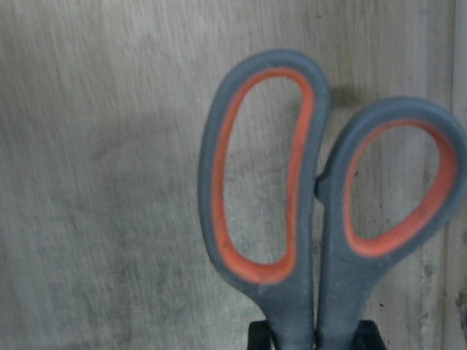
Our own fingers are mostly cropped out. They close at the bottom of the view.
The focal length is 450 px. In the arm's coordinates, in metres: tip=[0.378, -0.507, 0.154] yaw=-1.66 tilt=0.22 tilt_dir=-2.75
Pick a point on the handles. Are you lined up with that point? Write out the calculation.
Handles: pixel (338, 233)
Going straight down, the gripper lands at: (312, 347)
Error right in the picture ~ 0.006 m
Error up in the picture ~ 0.050 m
Picture right, in the arm's axes = (cos(yaw), sin(yaw)) = (cos(-1.66), sin(-1.66)) = (-0.089, -0.996)
Picture up, in the arm's axes = (-sin(yaw), cos(yaw)) = (0.996, -0.089)
Move = error right * picture right + error up * picture up = 0.006 * (-0.089, -0.996) + 0.050 * (0.996, -0.089) = (0.049, -0.010) m
Goal = tip + move = (0.378, -0.507) + (0.049, -0.010) = (0.427, -0.517) m
Distance to move = sqrt(0.049**2 + (-0.010)**2) = 0.050 m
Lined up (within 0.02 m)? 0.050 >= 0.02, so no
